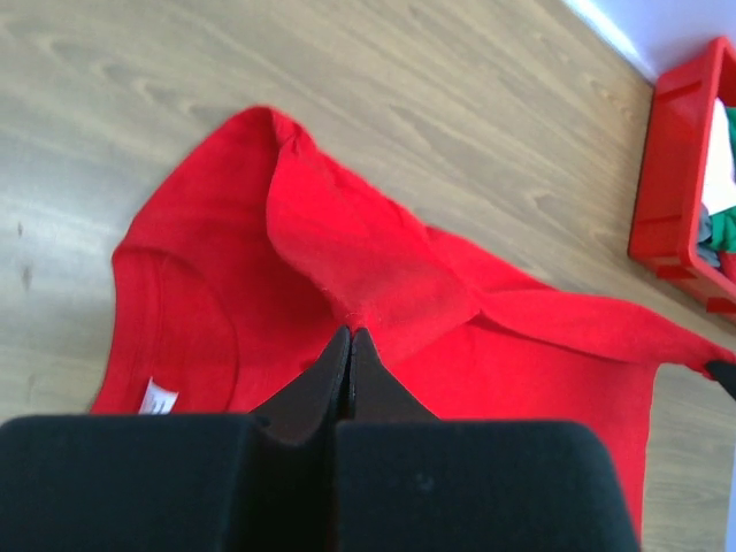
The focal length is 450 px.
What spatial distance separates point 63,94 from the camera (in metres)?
0.256

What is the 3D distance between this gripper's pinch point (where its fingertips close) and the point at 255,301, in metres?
0.175

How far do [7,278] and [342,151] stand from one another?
0.749 feet

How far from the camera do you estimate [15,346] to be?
0.797ft

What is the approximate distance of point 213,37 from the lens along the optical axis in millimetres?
300

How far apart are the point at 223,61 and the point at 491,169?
256mm

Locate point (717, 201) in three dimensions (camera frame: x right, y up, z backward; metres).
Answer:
(0.406, 0.093, -0.522)

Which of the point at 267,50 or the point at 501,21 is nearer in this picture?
the point at 267,50

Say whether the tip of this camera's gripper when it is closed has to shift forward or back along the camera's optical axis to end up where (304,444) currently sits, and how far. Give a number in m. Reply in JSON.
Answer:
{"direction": "back", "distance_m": 0.102}

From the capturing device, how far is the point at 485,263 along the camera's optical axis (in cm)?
40.1

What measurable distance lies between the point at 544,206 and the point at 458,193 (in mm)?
121

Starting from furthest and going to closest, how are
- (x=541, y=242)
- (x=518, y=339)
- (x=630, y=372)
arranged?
(x=630, y=372), (x=541, y=242), (x=518, y=339)

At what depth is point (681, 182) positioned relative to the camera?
1.687 feet

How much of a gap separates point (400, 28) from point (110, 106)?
0.241 metres

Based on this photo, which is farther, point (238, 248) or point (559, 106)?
point (559, 106)

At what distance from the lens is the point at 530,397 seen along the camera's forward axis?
0.449 meters

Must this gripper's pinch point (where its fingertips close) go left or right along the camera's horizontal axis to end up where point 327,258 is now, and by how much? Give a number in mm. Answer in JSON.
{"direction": "left", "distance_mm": 23}

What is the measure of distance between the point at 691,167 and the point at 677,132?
64 mm

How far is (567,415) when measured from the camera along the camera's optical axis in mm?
481

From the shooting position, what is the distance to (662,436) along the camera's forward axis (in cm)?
58.8

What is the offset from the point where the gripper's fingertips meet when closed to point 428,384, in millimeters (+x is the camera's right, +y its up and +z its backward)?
(55, -69, -232)

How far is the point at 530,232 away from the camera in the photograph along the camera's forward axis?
0.461 metres

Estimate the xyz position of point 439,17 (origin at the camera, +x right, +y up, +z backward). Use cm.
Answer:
(6.2, 23.8, -40.3)

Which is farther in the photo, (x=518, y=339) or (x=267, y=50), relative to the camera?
(x=518, y=339)

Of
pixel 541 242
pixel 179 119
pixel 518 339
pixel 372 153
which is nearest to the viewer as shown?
pixel 179 119

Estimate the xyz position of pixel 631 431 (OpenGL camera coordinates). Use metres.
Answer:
(0.315, -0.182, -0.538)

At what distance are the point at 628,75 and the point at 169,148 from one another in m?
0.561
